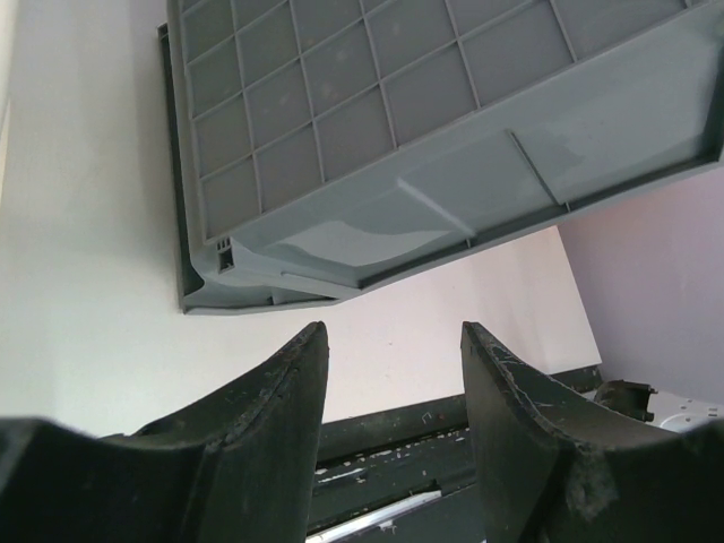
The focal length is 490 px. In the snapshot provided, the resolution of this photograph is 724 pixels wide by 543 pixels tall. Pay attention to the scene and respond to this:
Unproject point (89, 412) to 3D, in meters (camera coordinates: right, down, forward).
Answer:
(-0.186, 0.097, 0.346)

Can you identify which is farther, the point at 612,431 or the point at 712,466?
the point at 612,431

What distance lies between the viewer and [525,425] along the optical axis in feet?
0.24

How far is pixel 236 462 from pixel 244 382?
0.107 ft

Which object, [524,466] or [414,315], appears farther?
[414,315]

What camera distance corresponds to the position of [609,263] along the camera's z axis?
885 millimetres

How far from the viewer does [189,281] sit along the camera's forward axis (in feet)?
1.36

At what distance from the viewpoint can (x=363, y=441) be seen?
1.575ft

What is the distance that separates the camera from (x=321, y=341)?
13.5cm

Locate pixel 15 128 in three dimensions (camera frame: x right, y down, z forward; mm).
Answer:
(-256, -106, 379)

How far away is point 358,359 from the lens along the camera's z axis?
1.670ft

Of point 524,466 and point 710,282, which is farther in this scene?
point 710,282

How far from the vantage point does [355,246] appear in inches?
14.74

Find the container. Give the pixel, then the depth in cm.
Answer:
[393,215], 33.4 cm

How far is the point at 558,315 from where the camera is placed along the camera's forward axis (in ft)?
2.67

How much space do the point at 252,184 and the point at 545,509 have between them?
287 mm

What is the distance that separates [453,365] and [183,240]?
0.34 meters

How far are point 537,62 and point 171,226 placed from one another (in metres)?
0.33
